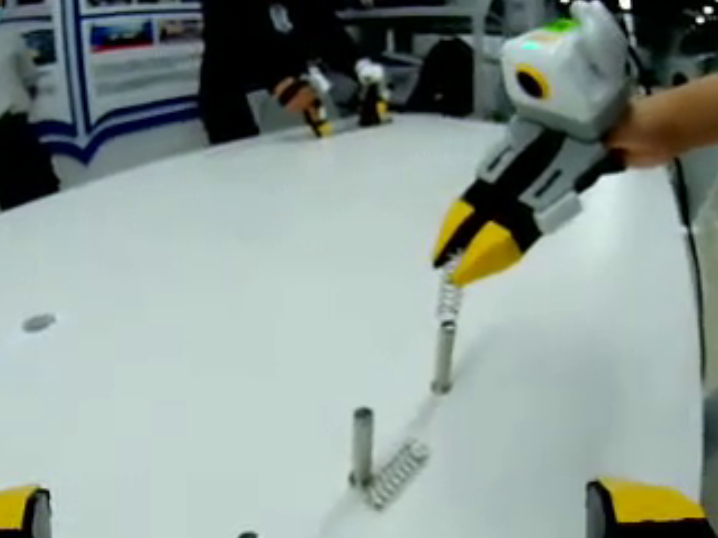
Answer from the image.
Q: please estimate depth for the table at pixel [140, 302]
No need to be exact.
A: I'd estimate 19 in.
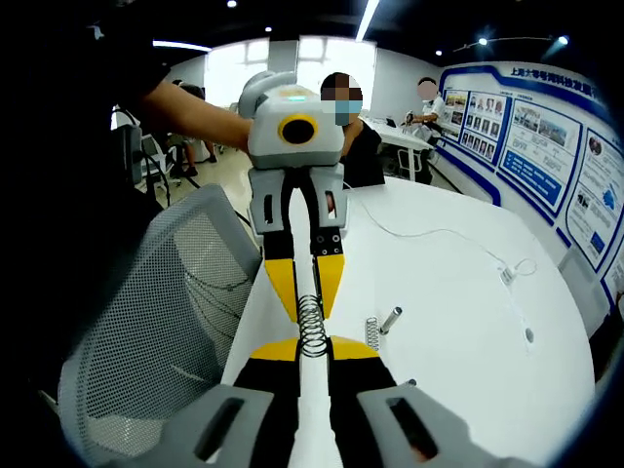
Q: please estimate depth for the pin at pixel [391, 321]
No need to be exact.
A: I'd estimate 10 in.
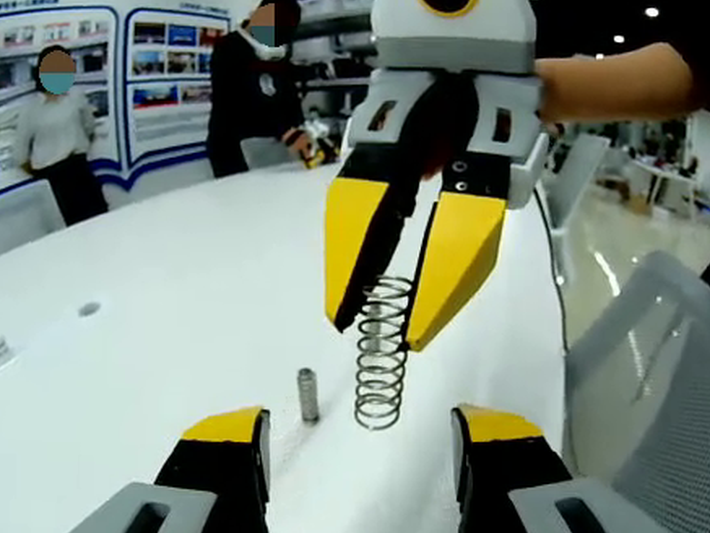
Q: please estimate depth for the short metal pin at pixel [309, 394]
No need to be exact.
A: I'd estimate 10 in.
